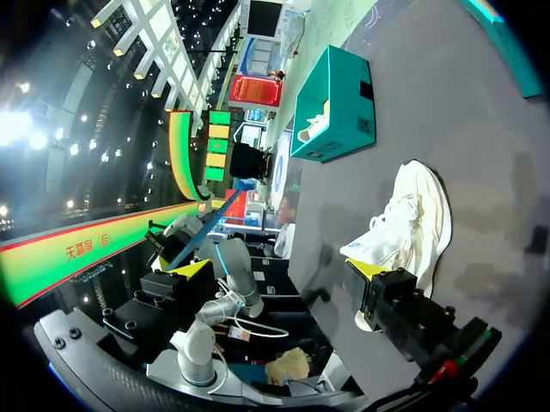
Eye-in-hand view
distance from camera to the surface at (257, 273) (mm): 2499
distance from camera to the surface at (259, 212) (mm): 6493
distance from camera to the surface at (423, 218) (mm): 195
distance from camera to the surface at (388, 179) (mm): 354
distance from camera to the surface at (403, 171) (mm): 245
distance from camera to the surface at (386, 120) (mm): 361
